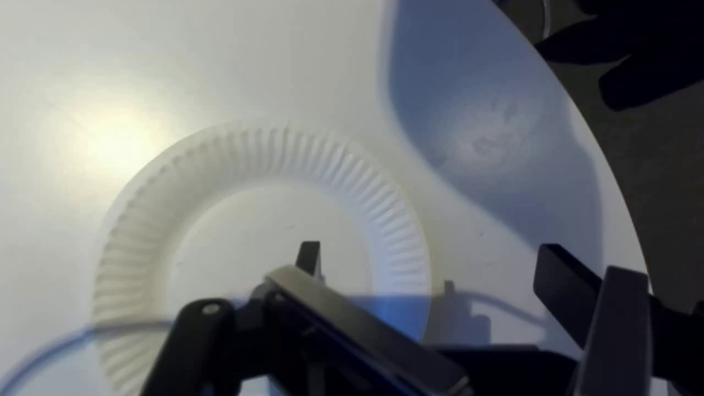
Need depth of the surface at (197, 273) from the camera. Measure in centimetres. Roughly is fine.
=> 26
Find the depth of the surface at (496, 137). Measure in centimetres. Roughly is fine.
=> 34
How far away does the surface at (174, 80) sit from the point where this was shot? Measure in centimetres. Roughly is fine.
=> 27
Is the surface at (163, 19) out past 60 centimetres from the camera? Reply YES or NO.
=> NO
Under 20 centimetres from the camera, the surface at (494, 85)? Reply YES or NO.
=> NO
